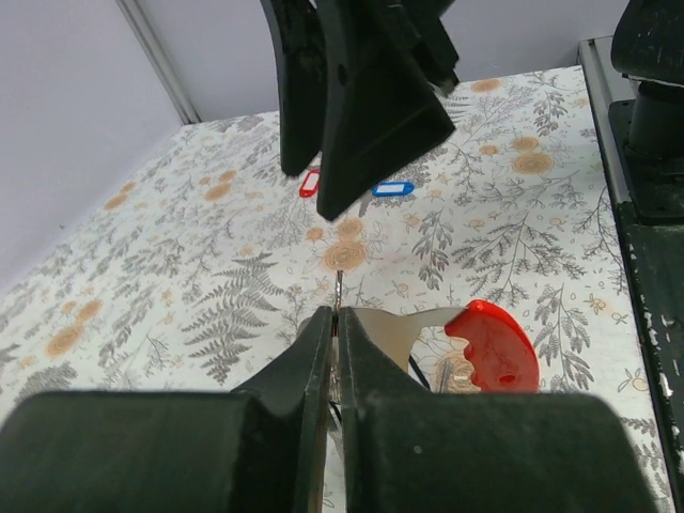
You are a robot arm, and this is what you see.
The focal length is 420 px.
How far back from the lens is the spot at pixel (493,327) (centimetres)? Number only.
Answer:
15.8
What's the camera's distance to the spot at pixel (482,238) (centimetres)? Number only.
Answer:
37.5
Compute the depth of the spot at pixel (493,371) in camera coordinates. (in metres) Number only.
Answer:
0.180
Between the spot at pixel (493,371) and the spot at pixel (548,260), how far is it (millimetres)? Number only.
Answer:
194
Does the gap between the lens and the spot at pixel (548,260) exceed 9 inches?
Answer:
Yes
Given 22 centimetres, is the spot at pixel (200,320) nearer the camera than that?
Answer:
No
